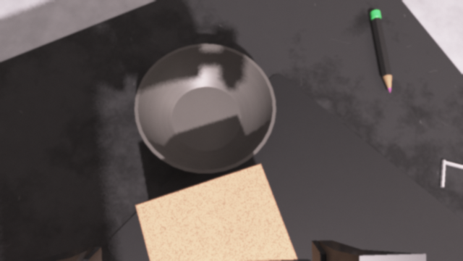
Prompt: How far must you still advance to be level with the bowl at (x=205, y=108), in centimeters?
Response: approx. 22.0 centimeters

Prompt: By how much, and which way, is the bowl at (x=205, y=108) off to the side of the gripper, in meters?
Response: 0.014 meters to the left

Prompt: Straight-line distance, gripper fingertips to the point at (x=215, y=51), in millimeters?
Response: approx. 246 millimeters

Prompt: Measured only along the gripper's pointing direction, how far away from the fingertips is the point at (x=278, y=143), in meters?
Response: approx. 0.213 meters

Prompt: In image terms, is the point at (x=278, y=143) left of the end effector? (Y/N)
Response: N

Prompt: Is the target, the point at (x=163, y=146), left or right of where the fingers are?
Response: left

